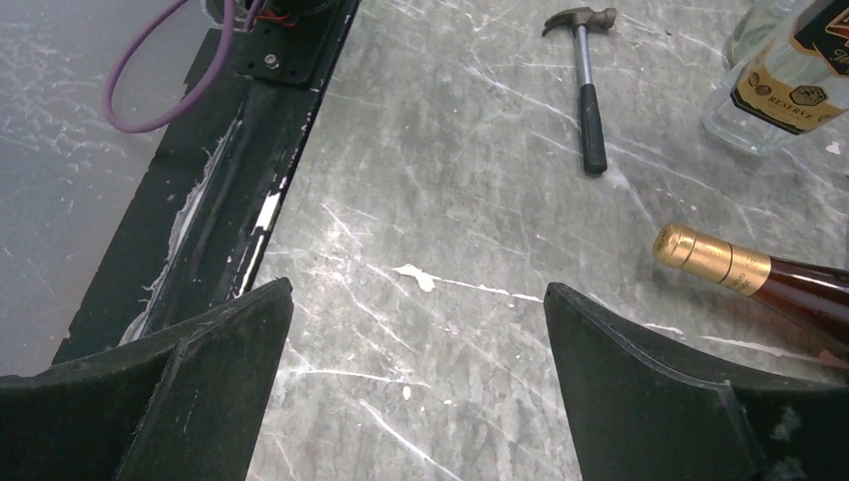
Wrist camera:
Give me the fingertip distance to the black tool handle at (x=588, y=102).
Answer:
roughly 28.8 cm
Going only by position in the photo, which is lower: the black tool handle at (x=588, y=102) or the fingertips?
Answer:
the fingertips
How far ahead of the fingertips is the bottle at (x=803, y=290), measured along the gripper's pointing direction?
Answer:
roughly 6.6 cm
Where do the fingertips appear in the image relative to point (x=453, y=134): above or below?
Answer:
below
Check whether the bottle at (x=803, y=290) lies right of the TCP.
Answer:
yes
